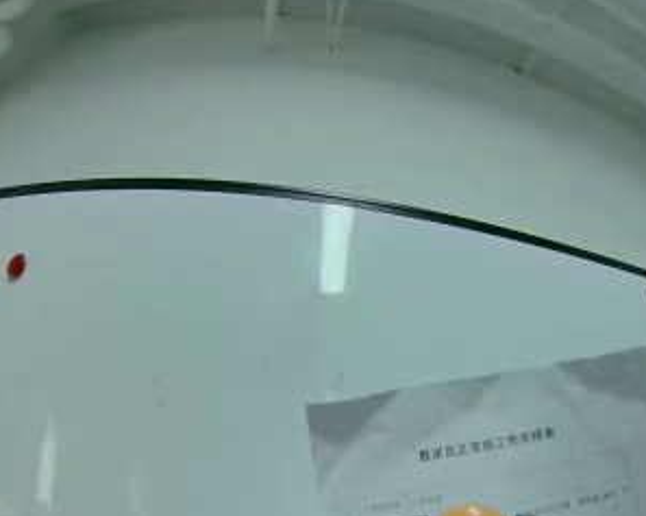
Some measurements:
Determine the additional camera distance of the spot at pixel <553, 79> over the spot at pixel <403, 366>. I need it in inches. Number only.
51.2
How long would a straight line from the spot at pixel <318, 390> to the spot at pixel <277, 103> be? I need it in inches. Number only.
42.0
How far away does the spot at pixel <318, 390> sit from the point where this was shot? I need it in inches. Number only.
12.1
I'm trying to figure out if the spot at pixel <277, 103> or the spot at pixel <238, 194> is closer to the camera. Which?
spot at pixel <238, 194>
